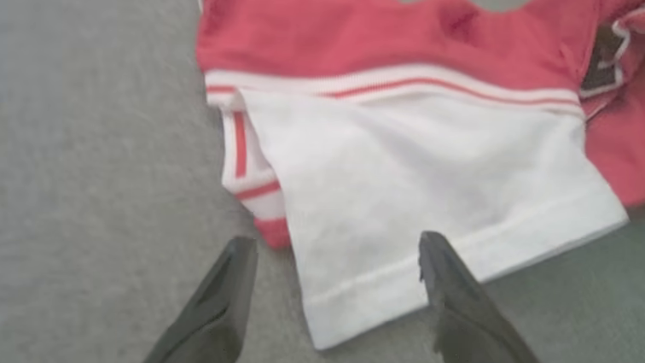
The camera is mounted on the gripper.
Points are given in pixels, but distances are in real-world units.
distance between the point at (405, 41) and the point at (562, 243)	109 mm
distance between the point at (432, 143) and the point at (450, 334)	99 mm
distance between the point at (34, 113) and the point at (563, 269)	240 mm
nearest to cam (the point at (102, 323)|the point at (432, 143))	the point at (102, 323)
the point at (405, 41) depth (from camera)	190 mm
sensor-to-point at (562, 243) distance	156 mm
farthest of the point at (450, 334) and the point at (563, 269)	the point at (563, 269)
